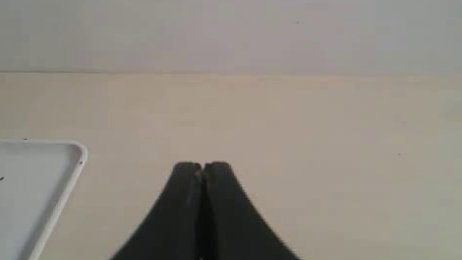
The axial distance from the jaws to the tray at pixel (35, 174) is 312 millimetres.
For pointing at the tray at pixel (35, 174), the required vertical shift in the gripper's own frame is down.
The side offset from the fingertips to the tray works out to 159 millimetres left.
